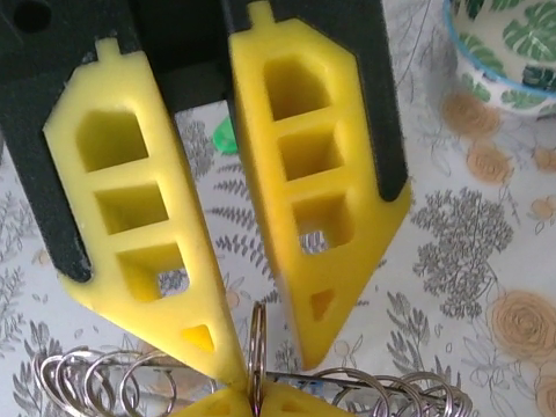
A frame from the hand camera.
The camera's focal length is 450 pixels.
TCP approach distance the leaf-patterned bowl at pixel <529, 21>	0.28 metres
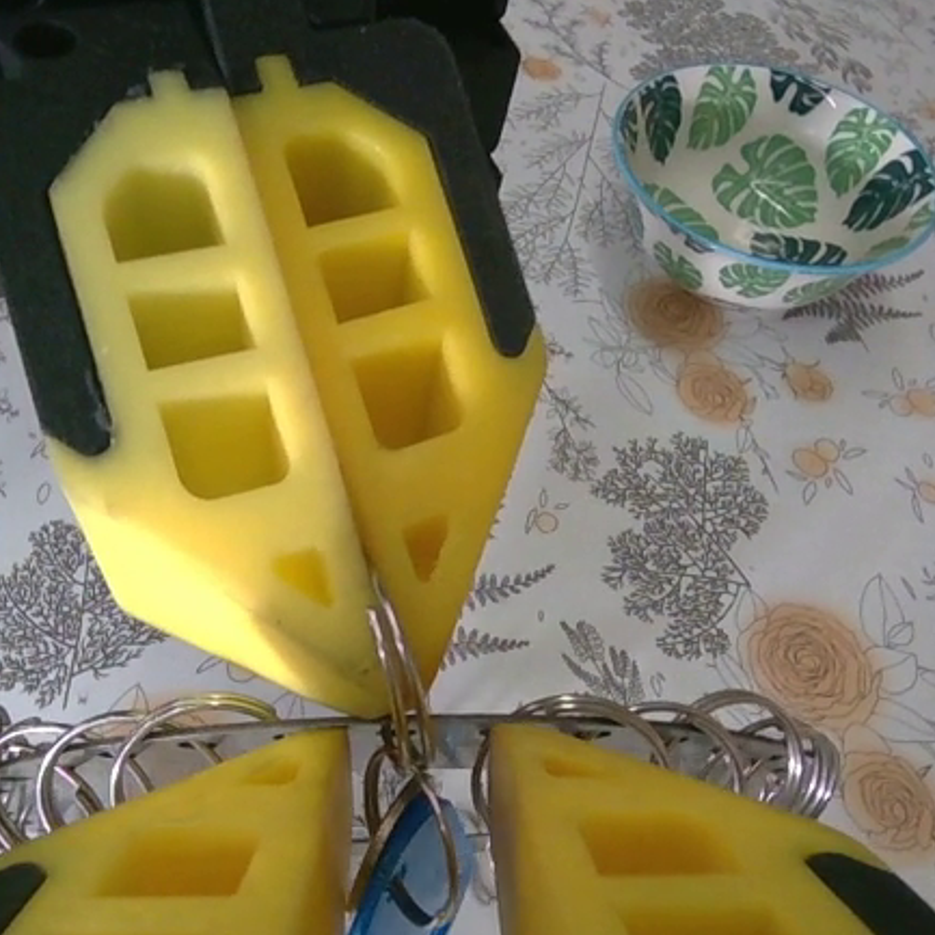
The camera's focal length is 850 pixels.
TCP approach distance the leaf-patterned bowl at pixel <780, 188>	0.30 metres
